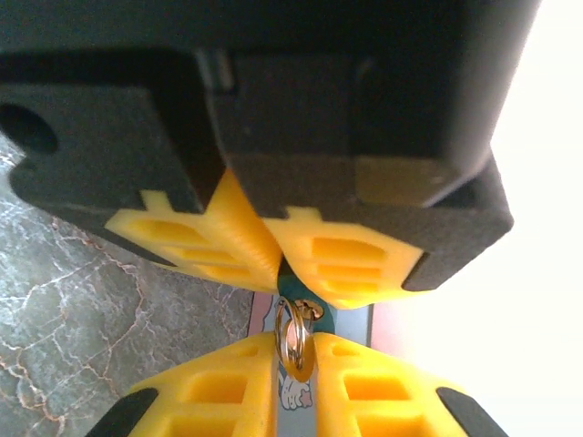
Which is farther from the spot the photo was taken from, the spot at (181, 354) or the spot at (269, 384)?
The spot at (181, 354).

What's the length of the vector from the spot at (215, 362) to the spot at (269, 384)?
13mm.

Relative to the camera, is the spot at (268, 132) farther off than the spot at (138, 334)? Write 1 for yes and 0 for no.
0

what depth is the spot at (215, 362) at
74mm.

The spot at (207, 316): more than 80mm from the lens or not? Write 1 for yes and 0 for no.
1

Could you check if the spot at (35, 330) is closer to the camera than 160mm? Write 1 for yes and 0 for no.
1

